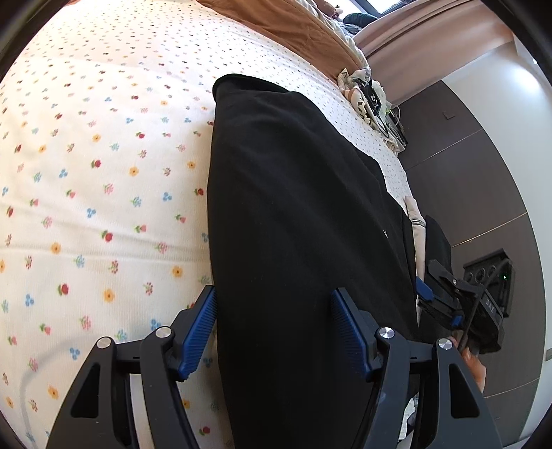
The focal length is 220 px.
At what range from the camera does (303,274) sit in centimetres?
12.3

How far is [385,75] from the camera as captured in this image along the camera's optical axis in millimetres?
1227

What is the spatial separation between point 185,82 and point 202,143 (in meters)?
0.115

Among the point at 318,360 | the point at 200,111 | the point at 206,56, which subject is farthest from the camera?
the point at 206,56

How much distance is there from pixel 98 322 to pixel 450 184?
5.888 ft

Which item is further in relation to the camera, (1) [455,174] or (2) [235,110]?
(1) [455,174]

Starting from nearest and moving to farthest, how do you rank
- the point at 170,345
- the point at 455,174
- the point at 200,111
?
the point at 170,345 → the point at 200,111 → the point at 455,174

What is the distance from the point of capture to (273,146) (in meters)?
0.158

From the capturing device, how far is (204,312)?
0.092m

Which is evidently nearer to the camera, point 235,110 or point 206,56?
point 235,110

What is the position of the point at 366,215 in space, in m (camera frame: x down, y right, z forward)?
(-0.008, 0.077, 0.175)

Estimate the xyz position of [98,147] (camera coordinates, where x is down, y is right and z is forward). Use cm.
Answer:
(-6.5, -14.4, 12.4)

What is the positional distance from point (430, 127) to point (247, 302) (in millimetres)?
1941

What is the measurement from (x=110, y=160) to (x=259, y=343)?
0.556 ft

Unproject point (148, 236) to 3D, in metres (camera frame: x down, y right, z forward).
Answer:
(0.008, -0.089, 0.132)

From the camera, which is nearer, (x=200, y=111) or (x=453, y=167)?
(x=200, y=111)

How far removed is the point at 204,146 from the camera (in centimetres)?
19.6

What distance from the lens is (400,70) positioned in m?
1.154

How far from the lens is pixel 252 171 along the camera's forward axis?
13.9 centimetres

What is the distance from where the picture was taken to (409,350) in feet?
0.193

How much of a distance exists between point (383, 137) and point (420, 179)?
95.6 centimetres

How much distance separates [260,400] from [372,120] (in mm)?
846

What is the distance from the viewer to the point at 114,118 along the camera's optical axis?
14.0 centimetres
